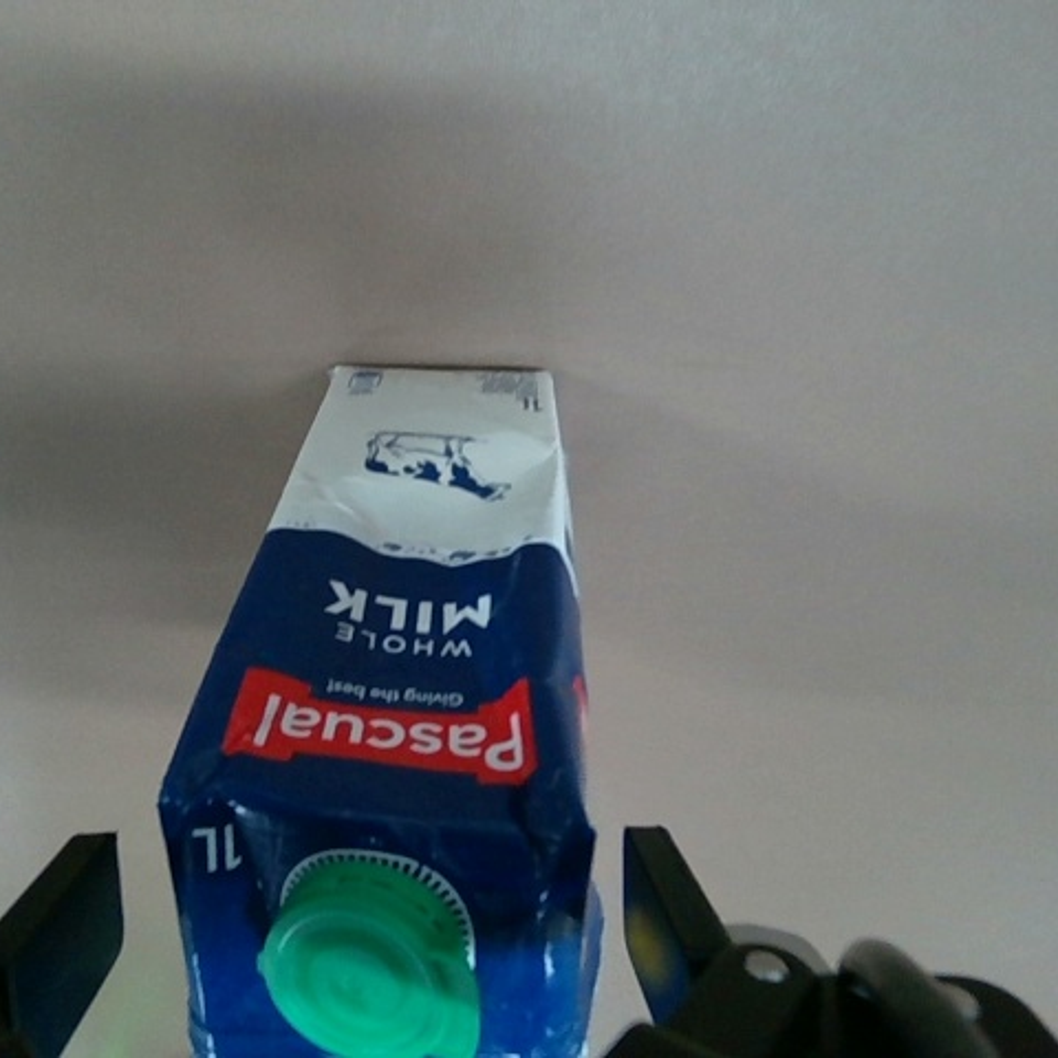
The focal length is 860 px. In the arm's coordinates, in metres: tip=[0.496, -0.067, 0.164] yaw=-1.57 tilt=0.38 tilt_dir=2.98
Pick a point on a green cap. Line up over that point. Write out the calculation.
Green cap: at (366, 970)
Spot straight below the gripper: (372, 843)
Gap right in the image ≈ 0.003 m
Gap up in the image ≈ 0.013 m (as if seen from straight overhead; perspective puts the point's pixel below the landing spot)
Image right, in the arm's axes = (cos(yaw), sin(yaw)) = (cos(-1.57), sin(-1.57)) = (0.001, -1.000)
Image up, in the arm's axes = (-sin(yaw), cos(yaw)) = (1.000, 0.001)
Move = gap right * image right + gap up * image up = 0.003 * (0.001, -1.000) + 0.013 * (1.000, 0.001) = (0.013, -0.003) m
Target = tip + move = (0.496, -0.067) + (0.013, -0.003) = (0.509, -0.070) m
Distance to move = sqrt(0.013^2 + (-0.003)^2) = 0.013 m
Lined up before moving (within 0.02 m)? 0.013 < 0.02, so yes
